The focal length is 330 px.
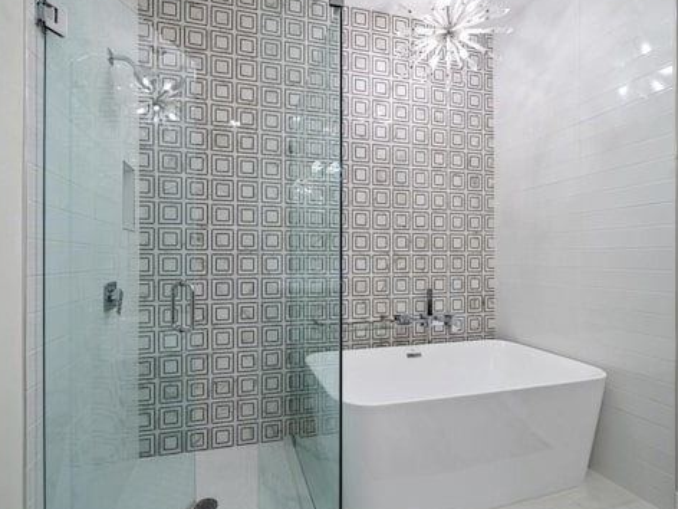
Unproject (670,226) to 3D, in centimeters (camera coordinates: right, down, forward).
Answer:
(145, -12, 165)

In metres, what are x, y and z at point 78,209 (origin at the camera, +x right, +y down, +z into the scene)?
(-0.90, -0.16, 1.05)

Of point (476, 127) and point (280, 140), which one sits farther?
point (476, 127)

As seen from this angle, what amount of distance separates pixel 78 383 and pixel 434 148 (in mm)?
2379

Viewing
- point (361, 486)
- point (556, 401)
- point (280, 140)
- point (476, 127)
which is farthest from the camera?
point (476, 127)

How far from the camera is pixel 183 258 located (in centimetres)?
172

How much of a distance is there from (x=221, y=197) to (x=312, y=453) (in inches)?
55.8

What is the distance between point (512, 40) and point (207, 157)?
2.23 metres

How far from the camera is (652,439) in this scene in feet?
5.47

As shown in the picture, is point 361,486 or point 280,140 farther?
point 280,140

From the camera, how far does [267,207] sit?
76.0 inches

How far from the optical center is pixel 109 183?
1275 millimetres

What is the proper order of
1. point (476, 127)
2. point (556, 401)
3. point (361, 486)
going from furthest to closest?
point (476, 127) → point (556, 401) → point (361, 486)

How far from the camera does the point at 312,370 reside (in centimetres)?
137

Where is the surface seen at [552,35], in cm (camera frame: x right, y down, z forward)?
(128, -134, 223)

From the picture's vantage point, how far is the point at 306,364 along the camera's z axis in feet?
4.78

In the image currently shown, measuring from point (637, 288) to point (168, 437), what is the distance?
2443 millimetres

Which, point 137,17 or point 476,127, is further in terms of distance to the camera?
point 476,127

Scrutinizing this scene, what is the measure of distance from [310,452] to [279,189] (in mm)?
1352

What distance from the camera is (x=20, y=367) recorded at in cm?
78

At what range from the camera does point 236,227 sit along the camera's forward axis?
1.94 metres

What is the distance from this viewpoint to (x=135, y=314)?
1453 millimetres

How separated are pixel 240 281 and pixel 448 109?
73.4 inches
